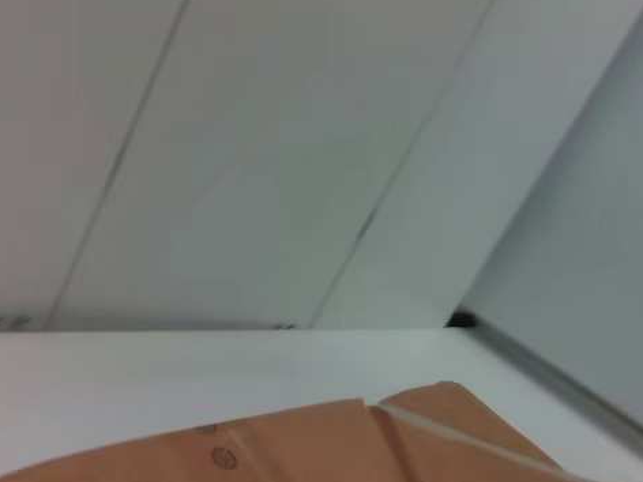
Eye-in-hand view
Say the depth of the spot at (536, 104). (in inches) 45.2 in
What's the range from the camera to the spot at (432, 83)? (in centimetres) 96.4 cm
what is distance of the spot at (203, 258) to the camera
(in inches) 34.0 in
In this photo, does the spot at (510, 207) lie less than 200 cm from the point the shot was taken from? yes
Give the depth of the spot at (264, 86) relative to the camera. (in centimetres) 79.3 cm
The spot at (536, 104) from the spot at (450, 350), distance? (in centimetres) 36.8 cm
